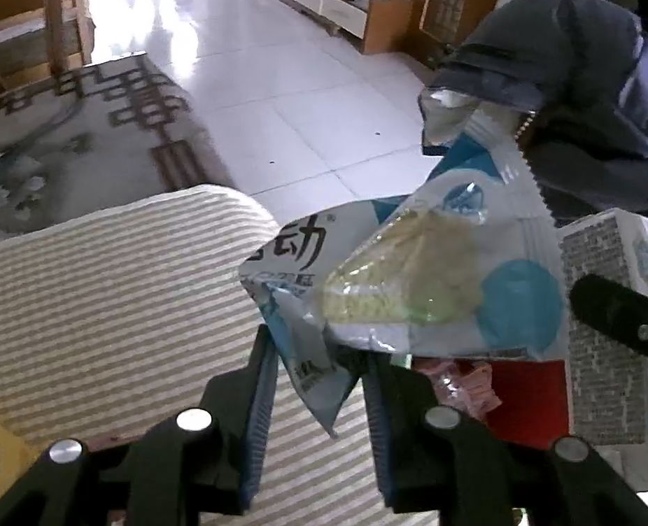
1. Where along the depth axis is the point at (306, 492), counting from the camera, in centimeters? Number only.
24.9
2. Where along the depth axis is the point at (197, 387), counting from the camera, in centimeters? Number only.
28.5
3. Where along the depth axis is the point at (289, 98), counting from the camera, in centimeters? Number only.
191.3
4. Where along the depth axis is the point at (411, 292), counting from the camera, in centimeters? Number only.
9.5
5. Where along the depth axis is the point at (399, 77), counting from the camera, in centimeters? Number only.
219.1
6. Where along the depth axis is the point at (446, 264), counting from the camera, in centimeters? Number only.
9.5
